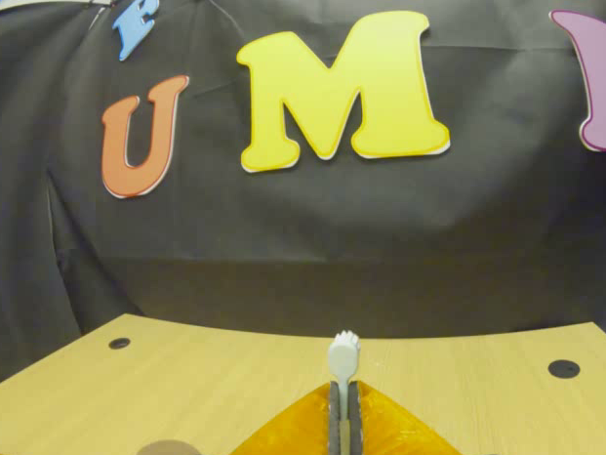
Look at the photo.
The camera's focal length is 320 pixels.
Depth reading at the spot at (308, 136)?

The depth at the spot at (308, 136) is 511 mm.

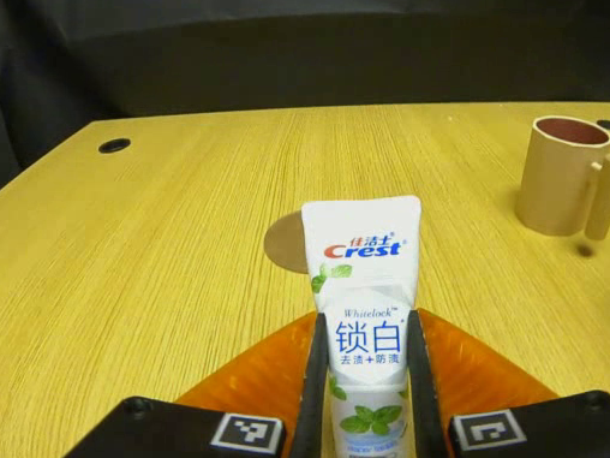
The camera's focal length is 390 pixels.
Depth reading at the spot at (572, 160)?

The depth at the spot at (572, 160) is 241 mm.

